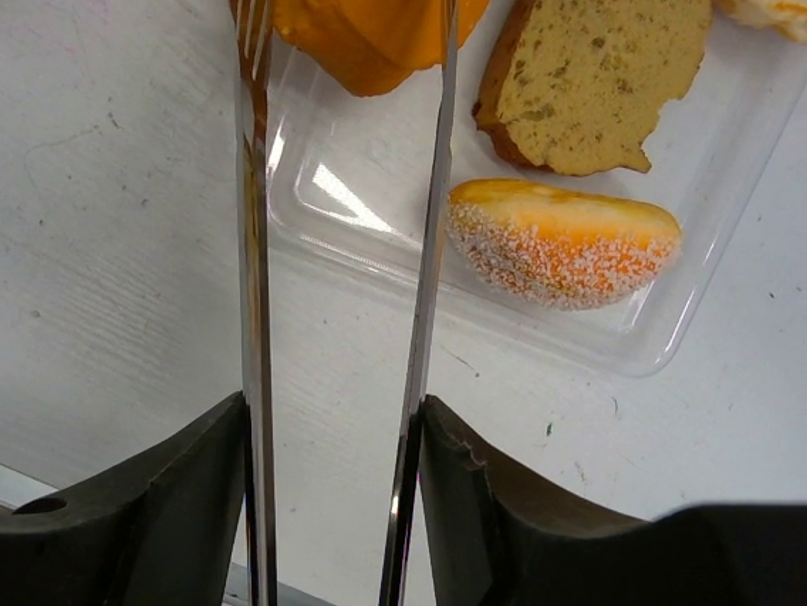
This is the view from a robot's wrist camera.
Prompt: Which horizontal side of the orange pastry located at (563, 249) does the robot's hand occupy in the photo?
(1) right
(2) left
Response: 2

Prompt: Based on this photo, does the end effector appear left of the brown slice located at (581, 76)?
(1) Yes
(2) No
Response: 1

Prompt: Which way does the brown slice have to go in the picture to reach the orange pastry? Up or down?
(1) up
(2) down
Response: 2

